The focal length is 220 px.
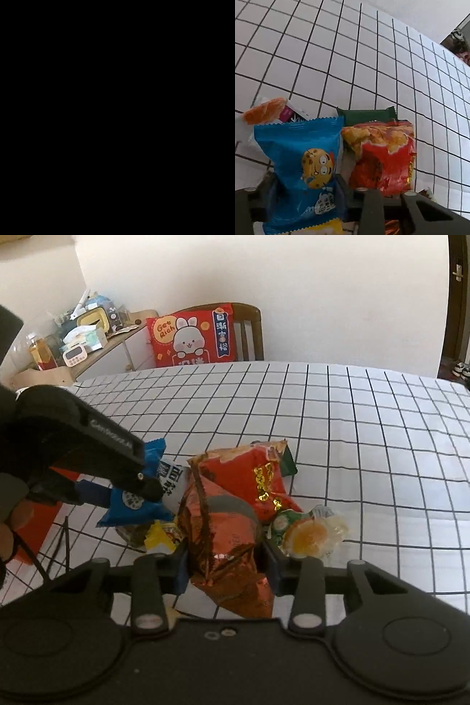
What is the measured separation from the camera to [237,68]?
0.770ft

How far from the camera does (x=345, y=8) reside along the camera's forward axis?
0.385 meters

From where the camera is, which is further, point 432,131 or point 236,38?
point 432,131

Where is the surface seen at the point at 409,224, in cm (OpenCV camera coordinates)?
(2.3, 4.0, 7.6)

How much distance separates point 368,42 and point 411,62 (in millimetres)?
94

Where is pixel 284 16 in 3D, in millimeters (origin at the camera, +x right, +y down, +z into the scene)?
(-99, -158, 307)

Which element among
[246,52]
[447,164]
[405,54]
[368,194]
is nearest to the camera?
[368,194]

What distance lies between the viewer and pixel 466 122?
16.15 inches

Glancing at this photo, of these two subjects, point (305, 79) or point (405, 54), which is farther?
point (405, 54)

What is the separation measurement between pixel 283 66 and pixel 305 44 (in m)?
0.055

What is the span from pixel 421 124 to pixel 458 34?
2633mm

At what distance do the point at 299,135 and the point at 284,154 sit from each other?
17 mm

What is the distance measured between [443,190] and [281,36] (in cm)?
32.4

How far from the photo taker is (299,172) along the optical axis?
0.123 metres

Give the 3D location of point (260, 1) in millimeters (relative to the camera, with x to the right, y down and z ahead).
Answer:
(-139, -191, 301)

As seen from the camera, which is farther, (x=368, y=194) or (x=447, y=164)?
(x=447, y=164)

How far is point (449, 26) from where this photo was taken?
1.118 metres

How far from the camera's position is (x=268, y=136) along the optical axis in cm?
12.4

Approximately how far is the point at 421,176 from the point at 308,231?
172 millimetres

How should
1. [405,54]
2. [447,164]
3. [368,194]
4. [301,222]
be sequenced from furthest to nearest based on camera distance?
1. [405,54]
2. [447,164]
3. [301,222]
4. [368,194]

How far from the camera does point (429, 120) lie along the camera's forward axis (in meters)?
0.352

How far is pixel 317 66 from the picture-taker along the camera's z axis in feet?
0.952

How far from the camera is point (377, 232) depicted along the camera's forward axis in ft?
0.216
